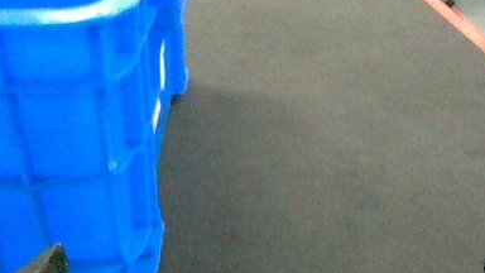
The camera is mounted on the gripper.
**Before approaching the blue crate @ (x=0, y=42), how far must I move horizontally and vertically to be lined up? Tell me briefly.**
9.7 cm to the left and 0.9 cm up, roughly.

**What distance along the pointing axis separates the jaws from the blue crate @ (x=0, y=42)? Tell me briefly.**
10.5 cm in the pointing direction.

